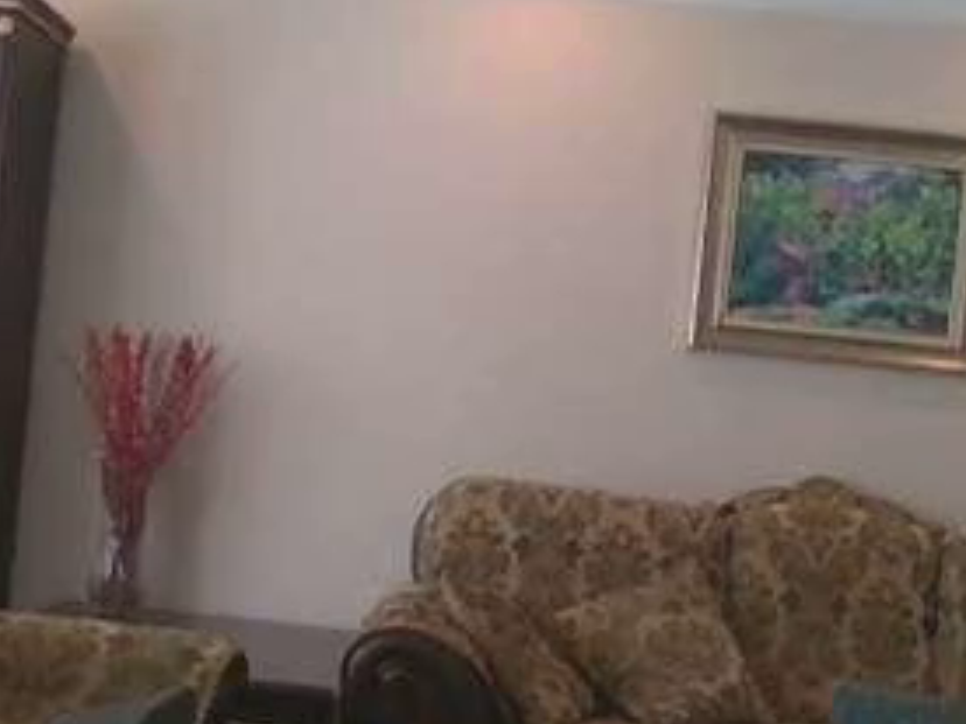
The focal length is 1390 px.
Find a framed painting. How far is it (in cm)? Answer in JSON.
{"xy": [852, 239], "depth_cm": 374.1}
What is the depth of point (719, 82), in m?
3.78
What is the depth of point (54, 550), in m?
3.81
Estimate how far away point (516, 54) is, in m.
3.81
